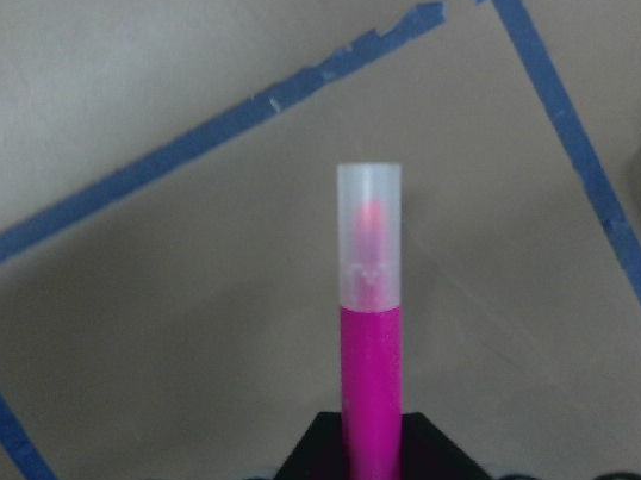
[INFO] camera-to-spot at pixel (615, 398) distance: 22 cm.
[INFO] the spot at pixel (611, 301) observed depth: 22 cm.
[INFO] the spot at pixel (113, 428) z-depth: 21 cm.
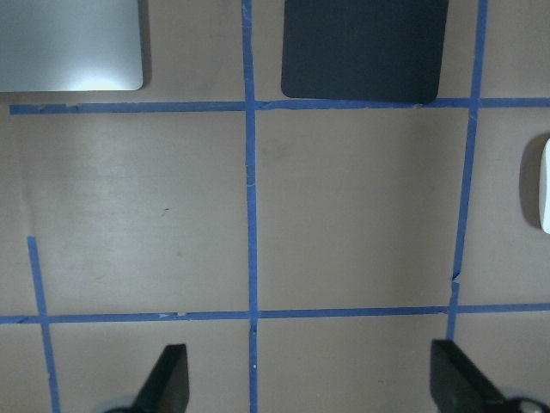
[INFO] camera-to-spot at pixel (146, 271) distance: 46 cm.
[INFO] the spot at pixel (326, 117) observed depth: 42 cm.
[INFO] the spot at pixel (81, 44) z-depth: 39 cm.
